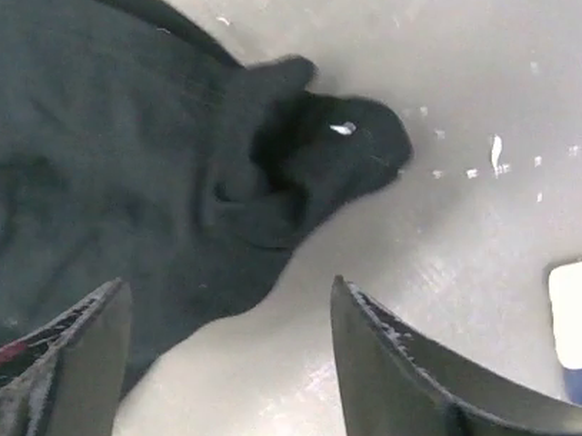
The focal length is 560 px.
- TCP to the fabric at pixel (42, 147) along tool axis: 0.081 metres
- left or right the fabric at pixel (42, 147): left
